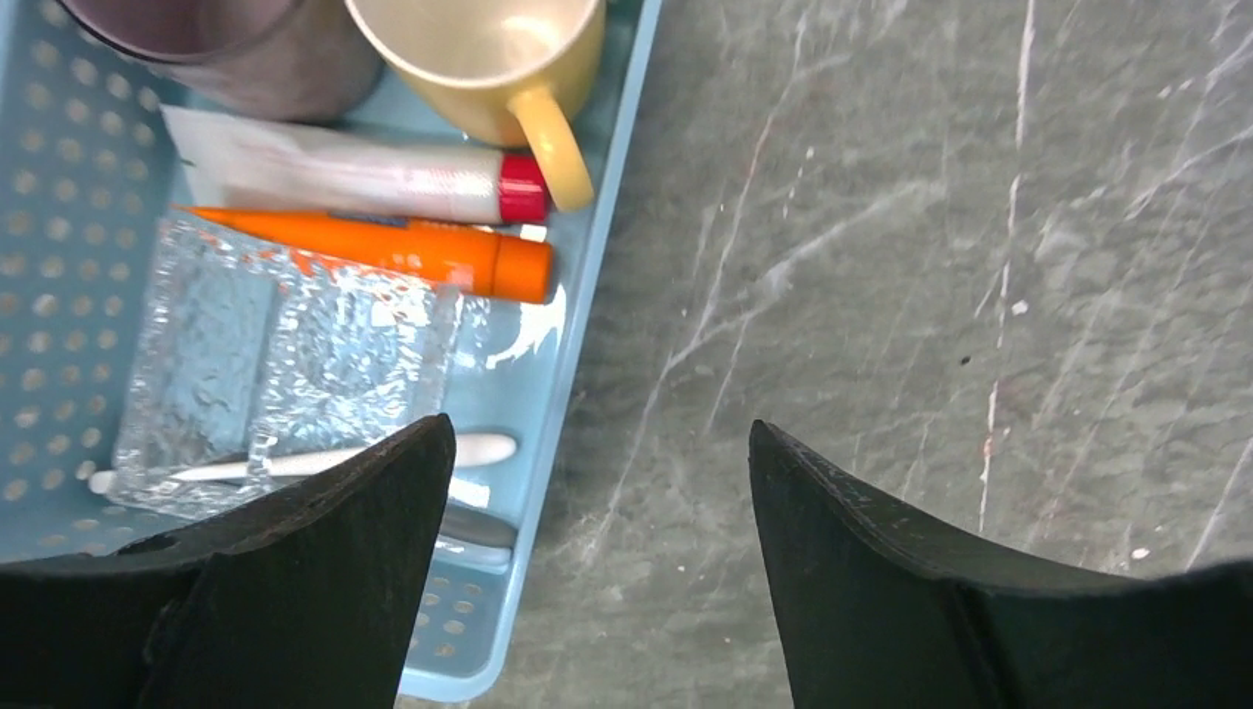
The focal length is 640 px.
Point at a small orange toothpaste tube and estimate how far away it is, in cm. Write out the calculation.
Location: (498, 265)
Edges: (209, 208), (548, 276)
Size in pixels = sqrt((548 - 209)^2 + (276 - 208)^2) = 346 px
Real size: about 14.2 cm
Distance = focal length * real size / size in pixels = 640 * 14.2 / 346 = 26.3 cm
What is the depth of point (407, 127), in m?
0.294
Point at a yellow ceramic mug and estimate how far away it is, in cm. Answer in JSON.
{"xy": [528, 81], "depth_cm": 19.4}
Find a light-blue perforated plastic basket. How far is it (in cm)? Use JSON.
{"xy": [89, 166], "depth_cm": 24.7}
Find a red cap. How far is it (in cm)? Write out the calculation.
Location: (523, 191)
Edges: (523, 155), (523, 222)
Size in pixels = 222 - 155 = 67 px
Real size: about 2.8 cm
Distance = focal length * real size / size in pixels = 640 * 2.8 / 67 = 26.7 cm
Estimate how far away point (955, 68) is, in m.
0.298
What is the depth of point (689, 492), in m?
0.312
